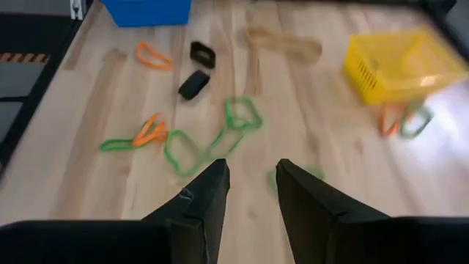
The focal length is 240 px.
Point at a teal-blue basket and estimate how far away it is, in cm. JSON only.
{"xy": [134, 13], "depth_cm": 40.7}
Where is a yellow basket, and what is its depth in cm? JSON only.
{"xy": [403, 64], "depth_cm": 43.5}
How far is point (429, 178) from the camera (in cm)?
31.6
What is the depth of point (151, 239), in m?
0.034
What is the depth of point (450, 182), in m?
0.315
